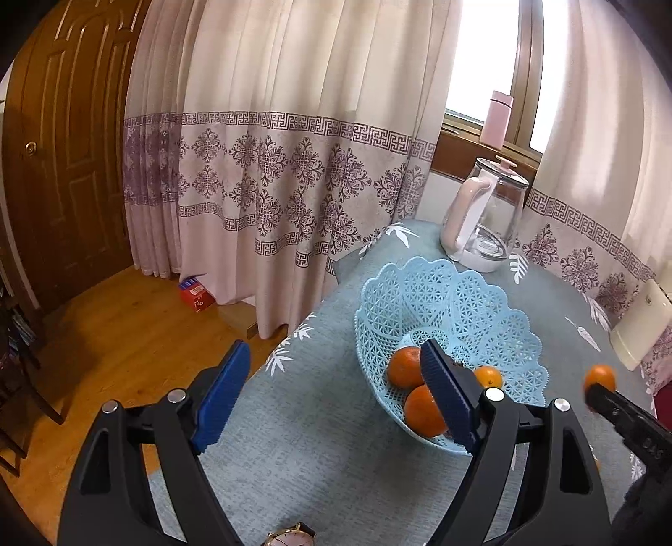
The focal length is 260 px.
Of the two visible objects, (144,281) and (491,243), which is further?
(144,281)

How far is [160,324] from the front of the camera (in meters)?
1.019

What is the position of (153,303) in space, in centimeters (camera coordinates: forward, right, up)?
(110.8, -93.9, -14.9)

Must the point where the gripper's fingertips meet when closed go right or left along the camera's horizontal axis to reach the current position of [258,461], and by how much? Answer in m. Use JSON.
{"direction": "left", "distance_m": 0.053}

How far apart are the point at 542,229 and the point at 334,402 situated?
629 mm

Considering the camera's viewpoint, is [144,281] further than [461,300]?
Yes

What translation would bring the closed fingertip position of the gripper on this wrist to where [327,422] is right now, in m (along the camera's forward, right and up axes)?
(0.047, -0.004, -0.079)

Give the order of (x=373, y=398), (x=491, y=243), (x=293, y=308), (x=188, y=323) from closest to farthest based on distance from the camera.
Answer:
(x=373, y=398) < (x=491, y=243) < (x=293, y=308) < (x=188, y=323)

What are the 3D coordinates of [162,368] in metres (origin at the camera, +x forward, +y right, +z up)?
(0.845, -0.705, -0.386)

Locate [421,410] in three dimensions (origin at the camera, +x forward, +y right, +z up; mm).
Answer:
(148, 59, -90)

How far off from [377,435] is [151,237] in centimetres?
139.8

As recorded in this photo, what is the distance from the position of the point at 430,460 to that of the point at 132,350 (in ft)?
4.023

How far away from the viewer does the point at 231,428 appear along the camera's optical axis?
16.1 cm

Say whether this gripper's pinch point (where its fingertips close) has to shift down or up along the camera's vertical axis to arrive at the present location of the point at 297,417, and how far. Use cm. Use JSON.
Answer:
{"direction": "down", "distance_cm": 7.6}

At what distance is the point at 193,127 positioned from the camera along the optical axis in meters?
0.789

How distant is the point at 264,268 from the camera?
2.811 ft

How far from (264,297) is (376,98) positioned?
0.743 meters

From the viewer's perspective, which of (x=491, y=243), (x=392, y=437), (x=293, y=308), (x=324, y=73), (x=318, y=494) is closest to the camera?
(x=318, y=494)

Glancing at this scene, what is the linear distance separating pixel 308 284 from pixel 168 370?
0.694 m

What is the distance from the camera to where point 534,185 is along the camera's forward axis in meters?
0.445

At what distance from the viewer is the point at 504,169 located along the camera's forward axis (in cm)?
35.3

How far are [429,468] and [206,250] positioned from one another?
46.90 inches

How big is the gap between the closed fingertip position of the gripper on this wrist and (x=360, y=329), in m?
0.083

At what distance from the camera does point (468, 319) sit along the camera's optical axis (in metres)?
0.280

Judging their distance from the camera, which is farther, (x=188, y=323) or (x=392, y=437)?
(x=188, y=323)

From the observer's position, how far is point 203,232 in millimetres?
1051

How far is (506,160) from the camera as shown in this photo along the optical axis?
35.5 centimetres
